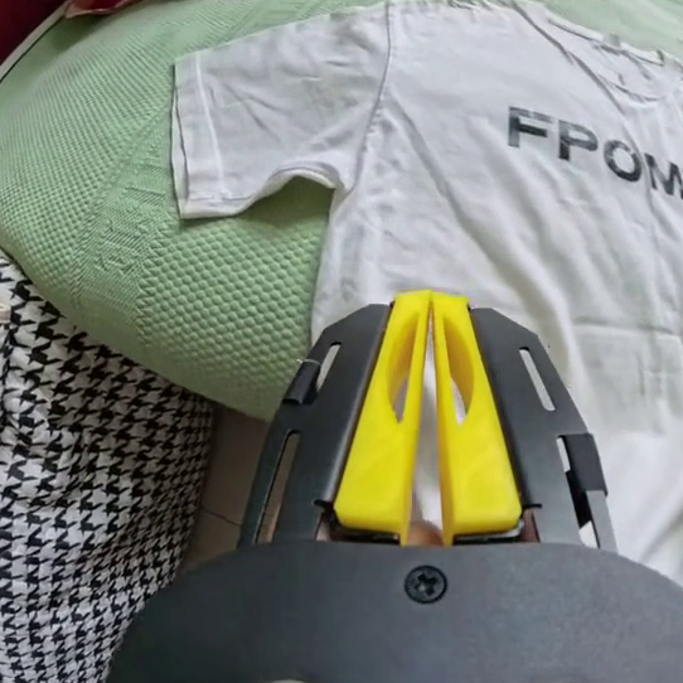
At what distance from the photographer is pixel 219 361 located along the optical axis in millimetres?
248

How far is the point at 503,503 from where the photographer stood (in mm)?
61

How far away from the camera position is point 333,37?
0.283 m

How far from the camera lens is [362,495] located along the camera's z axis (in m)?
0.069

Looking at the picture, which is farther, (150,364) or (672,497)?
(150,364)

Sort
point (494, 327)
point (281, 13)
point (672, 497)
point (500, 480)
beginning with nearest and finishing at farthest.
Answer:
point (500, 480), point (494, 327), point (672, 497), point (281, 13)

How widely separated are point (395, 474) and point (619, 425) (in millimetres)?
213

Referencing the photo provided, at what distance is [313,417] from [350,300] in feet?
0.457

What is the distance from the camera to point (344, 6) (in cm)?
30.1

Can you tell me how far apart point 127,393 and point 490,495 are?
458 millimetres

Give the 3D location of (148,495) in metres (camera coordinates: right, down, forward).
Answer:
(-0.282, 0.213, 0.451)

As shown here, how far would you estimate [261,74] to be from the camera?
0.913 feet

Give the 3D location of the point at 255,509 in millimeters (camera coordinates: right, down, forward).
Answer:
(-20, 36, 72)

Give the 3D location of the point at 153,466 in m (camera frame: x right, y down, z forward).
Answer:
(-0.273, 0.174, 0.463)

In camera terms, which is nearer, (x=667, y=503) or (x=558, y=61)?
(x=667, y=503)

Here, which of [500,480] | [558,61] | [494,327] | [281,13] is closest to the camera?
[500,480]

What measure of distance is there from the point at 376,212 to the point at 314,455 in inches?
7.48

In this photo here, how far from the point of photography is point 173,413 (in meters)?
0.476

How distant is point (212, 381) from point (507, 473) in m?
0.232

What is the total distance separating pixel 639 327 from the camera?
193 millimetres

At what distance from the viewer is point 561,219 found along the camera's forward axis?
0.702ft

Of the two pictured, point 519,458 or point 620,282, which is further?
point 620,282
